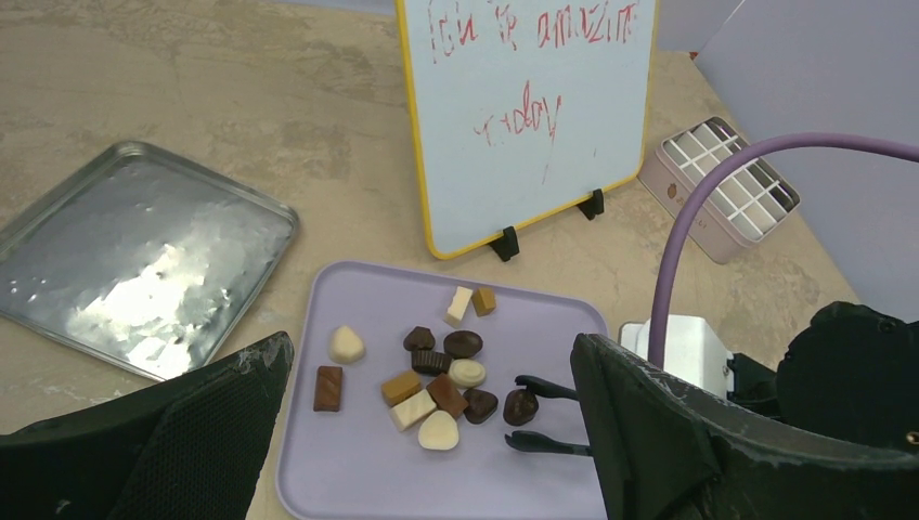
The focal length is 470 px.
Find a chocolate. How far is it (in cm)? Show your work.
Position in the image: (521, 405)
Edge pixels: (520, 389), (520, 425)
Size in pixels = 425 - 389 = 36 px
True size: about 3.1 cm
Depth = focal length * true size / size in pixels = 470 * 3.1 / 36 = 40.5 cm
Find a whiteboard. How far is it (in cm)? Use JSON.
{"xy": [528, 70], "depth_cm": 44.5}
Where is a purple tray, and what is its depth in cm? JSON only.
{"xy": [359, 471], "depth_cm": 36.3}
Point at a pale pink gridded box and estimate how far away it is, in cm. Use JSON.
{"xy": [751, 203], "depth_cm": 63.6}
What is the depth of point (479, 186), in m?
0.46
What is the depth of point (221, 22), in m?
0.56
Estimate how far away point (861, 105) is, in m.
0.70
